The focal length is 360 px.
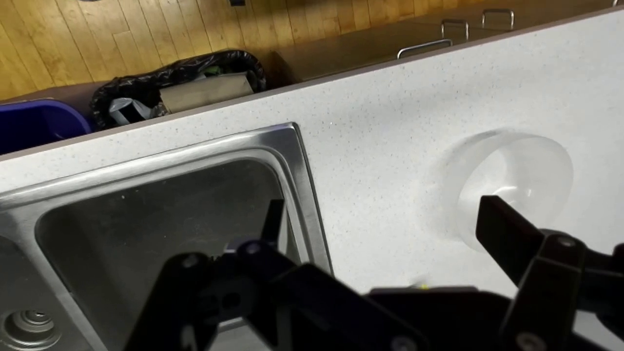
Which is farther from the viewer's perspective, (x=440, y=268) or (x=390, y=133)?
(x=440, y=268)

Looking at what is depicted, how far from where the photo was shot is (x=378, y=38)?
1075 mm

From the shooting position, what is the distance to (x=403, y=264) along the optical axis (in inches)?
26.36

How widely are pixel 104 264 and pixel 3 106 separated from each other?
0.460 metres

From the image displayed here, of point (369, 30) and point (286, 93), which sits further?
point (369, 30)

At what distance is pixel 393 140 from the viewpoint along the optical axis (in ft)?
1.832

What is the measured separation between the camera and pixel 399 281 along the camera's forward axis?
685mm

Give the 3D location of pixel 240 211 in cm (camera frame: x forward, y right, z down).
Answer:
(65.4, -13.7, 7.4)

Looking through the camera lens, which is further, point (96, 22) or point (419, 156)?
point (96, 22)

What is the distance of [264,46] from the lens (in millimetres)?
1286

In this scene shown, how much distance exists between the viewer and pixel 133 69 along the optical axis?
1.233 metres

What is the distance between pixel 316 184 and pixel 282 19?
0.903m

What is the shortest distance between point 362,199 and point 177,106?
53.5cm

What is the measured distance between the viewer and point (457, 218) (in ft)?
2.076

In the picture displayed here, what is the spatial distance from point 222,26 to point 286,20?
225 mm

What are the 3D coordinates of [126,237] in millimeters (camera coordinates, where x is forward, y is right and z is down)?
(657, -347, 121)

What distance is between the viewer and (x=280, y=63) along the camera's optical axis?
1.054m

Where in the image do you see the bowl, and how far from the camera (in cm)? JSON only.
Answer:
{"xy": [541, 171], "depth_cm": 61.3}
